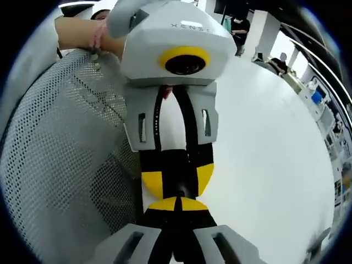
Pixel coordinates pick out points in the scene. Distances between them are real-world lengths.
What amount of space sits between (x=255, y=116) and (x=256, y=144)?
8.7 cm

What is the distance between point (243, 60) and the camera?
548mm

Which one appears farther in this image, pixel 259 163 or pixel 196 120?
pixel 259 163

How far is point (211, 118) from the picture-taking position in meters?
0.111

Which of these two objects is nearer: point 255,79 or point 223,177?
point 223,177

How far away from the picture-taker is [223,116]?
219mm

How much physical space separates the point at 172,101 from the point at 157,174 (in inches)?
6.23

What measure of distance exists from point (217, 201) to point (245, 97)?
11.20 inches

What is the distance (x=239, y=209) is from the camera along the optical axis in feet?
0.426

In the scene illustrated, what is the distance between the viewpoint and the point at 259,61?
4.917ft

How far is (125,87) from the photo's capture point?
0.088 metres

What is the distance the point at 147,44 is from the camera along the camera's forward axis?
0.039m

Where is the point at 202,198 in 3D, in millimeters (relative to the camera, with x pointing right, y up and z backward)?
(35, -78, -138)

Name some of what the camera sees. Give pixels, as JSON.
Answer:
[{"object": "remote", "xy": [177, 164]}]

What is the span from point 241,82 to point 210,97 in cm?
33.6

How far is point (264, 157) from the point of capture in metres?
0.177

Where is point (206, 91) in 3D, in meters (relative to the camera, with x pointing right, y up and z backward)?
(0.028, 0.045, -0.101)

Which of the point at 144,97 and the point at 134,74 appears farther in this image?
the point at 144,97
